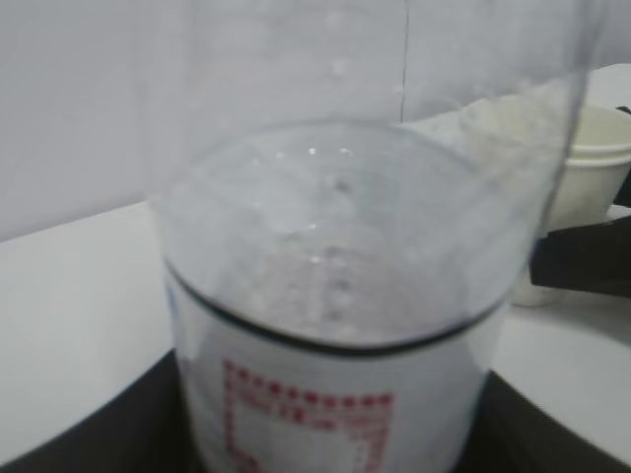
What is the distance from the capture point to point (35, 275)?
0.265 metres

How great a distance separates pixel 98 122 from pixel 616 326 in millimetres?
312

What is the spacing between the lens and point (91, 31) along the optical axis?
0.953 ft

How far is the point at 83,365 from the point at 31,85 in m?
0.171

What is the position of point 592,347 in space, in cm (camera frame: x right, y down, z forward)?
(12.1, 5.6, 21.4)

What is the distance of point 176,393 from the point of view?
8.7 cm

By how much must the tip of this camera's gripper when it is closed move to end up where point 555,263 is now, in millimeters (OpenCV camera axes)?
(102, -13, 92)

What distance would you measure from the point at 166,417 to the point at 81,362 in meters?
0.152

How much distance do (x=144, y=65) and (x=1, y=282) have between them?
0.500ft

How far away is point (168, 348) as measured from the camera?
0.217 metres

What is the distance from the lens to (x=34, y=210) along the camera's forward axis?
1.016ft

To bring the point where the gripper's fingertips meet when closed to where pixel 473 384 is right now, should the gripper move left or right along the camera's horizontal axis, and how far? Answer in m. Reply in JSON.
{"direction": "right", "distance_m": 0.027}

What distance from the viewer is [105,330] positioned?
227mm

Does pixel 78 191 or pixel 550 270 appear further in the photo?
pixel 78 191

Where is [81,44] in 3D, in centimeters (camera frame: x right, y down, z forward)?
(-13.9, -10.4, 29.0)

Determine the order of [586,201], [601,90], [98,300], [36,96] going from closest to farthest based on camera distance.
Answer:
1. [586,201]
2. [98,300]
3. [36,96]
4. [601,90]

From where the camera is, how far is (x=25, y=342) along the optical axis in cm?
22.1

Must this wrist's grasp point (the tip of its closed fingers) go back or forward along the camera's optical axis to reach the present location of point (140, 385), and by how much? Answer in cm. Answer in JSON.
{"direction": "back", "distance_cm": 3.2}

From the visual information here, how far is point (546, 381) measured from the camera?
19.8 centimetres

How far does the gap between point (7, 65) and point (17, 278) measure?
11.8 cm

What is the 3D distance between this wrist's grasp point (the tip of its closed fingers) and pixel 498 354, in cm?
12.2

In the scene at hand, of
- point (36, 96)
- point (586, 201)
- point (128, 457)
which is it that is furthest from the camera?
point (36, 96)

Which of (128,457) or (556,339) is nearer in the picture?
(128,457)

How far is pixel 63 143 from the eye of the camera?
30.5 cm

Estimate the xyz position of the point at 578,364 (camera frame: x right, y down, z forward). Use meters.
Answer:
(0.110, 0.060, 0.205)

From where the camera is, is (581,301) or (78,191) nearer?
(581,301)

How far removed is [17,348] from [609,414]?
0.807 feet
